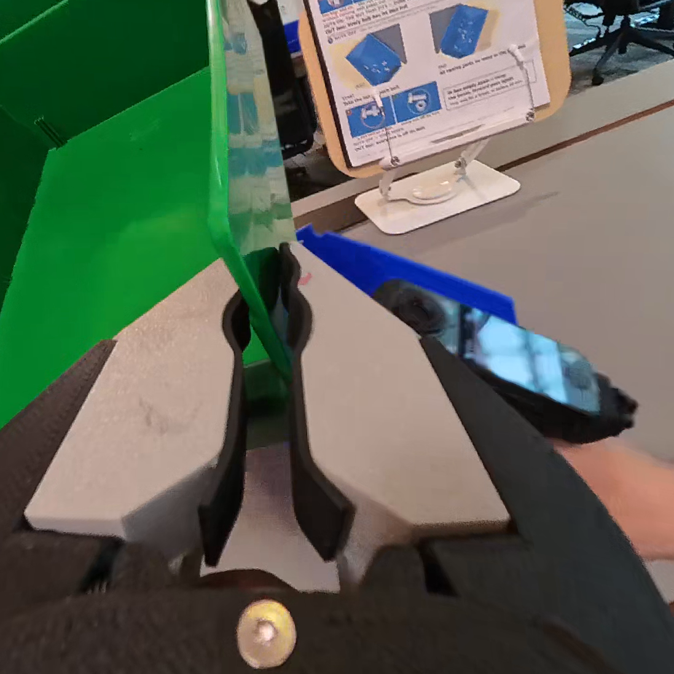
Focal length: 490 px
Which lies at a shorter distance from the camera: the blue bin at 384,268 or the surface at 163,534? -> the surface at 163,534
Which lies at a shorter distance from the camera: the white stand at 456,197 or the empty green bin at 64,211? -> the empty green bin
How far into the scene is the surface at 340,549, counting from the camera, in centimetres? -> 7.7 cm
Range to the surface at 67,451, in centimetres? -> 7.0 cm
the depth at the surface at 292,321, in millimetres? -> 107 mm
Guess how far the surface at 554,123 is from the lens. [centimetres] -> 94.2 cm
